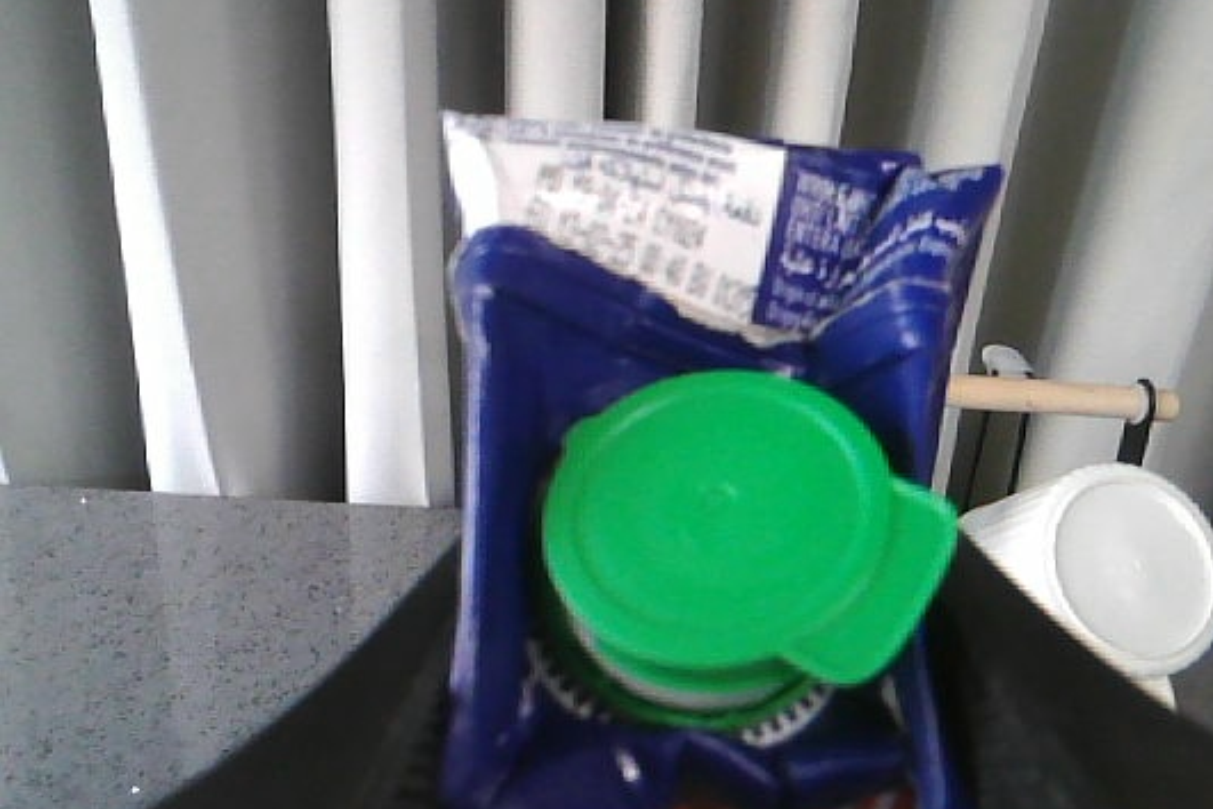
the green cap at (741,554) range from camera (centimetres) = 8.5
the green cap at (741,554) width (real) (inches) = 1.2
